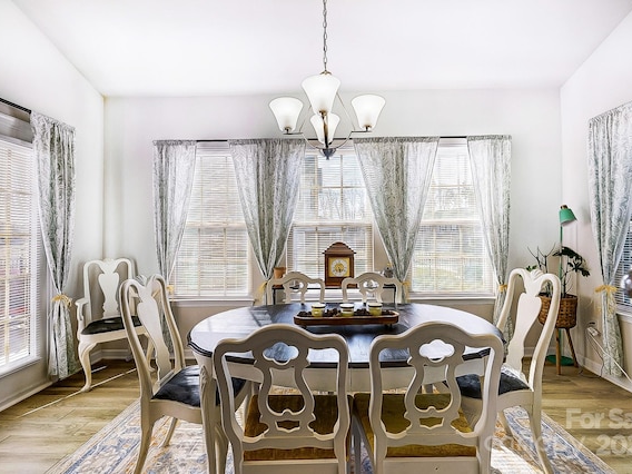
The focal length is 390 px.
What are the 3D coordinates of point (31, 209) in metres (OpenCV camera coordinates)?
(-2.50, -0.24, 3.46)

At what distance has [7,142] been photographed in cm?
318

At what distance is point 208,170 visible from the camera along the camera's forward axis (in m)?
4.31

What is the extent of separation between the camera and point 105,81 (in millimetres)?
4095

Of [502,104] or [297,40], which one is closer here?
[297,40]

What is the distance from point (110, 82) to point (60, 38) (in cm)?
61

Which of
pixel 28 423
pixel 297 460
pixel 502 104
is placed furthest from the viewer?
pixel 502 104

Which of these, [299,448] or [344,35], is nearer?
[299,448]

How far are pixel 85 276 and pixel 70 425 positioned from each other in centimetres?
155

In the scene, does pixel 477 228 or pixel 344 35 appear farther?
pixel 477 228

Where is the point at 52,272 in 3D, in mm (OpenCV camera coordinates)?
(-2338, 311, 3497)

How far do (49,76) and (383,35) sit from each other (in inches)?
119

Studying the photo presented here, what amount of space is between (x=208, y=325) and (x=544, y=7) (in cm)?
350

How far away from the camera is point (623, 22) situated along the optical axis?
318 centimetres

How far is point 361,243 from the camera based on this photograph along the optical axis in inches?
167

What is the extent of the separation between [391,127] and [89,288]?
141 inches

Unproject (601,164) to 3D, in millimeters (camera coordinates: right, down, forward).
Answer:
(2508, -641, 3343)

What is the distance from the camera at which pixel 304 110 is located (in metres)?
4.22

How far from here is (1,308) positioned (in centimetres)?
313

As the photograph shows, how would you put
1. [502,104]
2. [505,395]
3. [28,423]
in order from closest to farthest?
[505,395]
[28,423]
[502,104]

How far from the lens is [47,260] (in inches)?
138

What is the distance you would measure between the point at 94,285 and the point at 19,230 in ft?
3.25

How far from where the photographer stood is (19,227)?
131 inches
